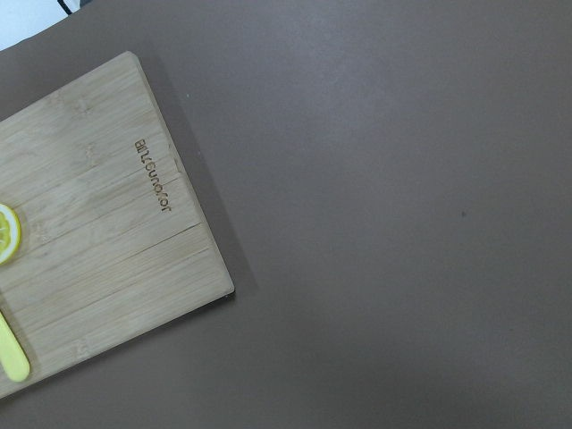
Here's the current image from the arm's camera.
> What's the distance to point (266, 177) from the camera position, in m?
Roughly 0.365 m.
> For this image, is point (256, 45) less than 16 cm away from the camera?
no
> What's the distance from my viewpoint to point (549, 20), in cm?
I'd say 33.6 cm.
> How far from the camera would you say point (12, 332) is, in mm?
372 mm, roughly.
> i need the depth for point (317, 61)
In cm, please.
36.6 cm, roughly.
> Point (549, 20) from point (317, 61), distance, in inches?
It's about 7.5 in.
